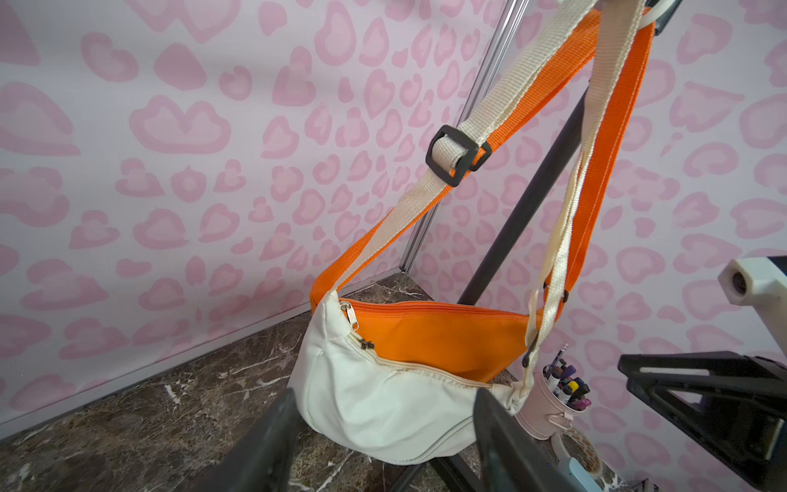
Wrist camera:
**Find the gripper displacement, left-right and up-down in the camera view, that aligns it with the cream strap seen at 493,110.**
6.7 cm right, 8.1 cm up

